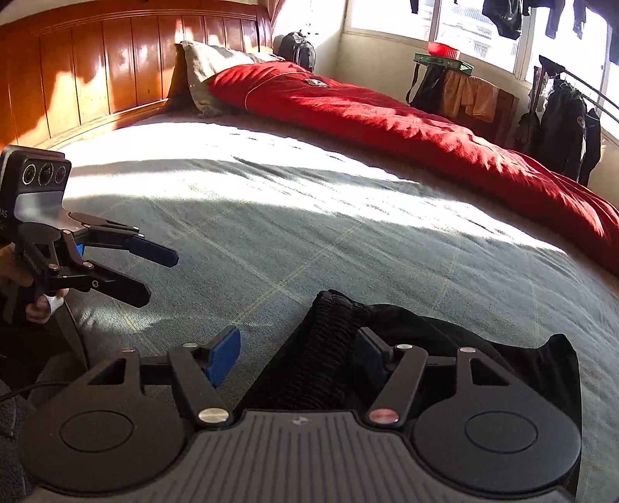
What depth does the camera see point (275, 279) at? -> Approximately 32.3 centimetres
In terms of distance from the camera, does point (268, 61) exceed point (236, 76)? Reply YES or NO. -> YES
Less than 98 centimetres between the lens and point (435, 36)? Reply YES or NO. -> NO
I'd like the distance from the camera to point (265, 163). -> Approximately 58.4 centimetres
is point (350, 371) further away than 8 centimetres from cam
Reply YES or NO. -> YES
Estimate depth: point (486, 255). -> Approximately 42.5 centimetres
How far do you reckon point (236, 76) is from point (275, 279)? -> Approximately 96.4 centimetres
